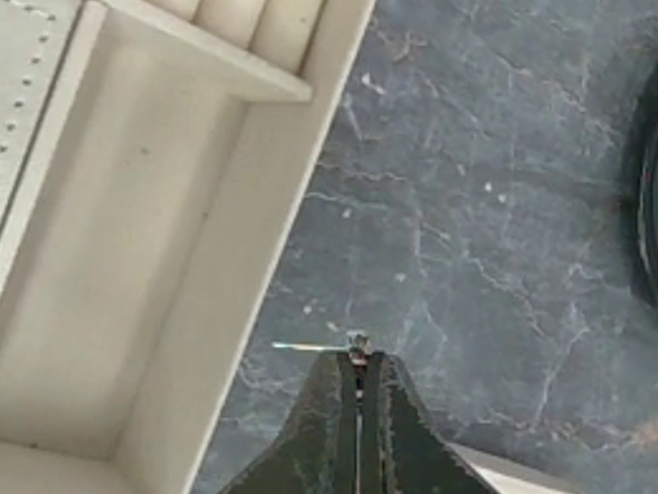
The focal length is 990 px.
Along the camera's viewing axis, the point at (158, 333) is 248 mm out.
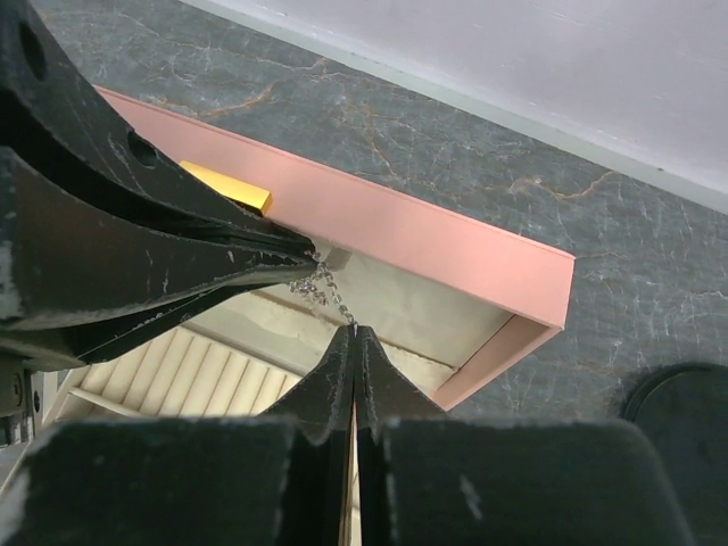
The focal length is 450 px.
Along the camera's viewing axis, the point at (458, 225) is 144 mm out.
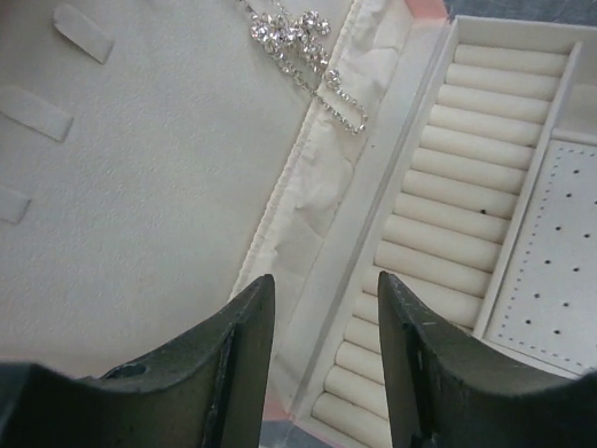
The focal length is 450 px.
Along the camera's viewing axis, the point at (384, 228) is 230 mm out.
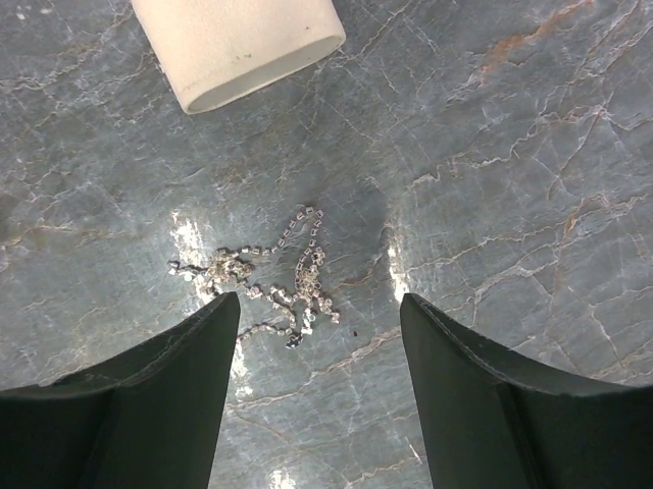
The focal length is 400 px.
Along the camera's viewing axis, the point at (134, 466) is 69 mm out.
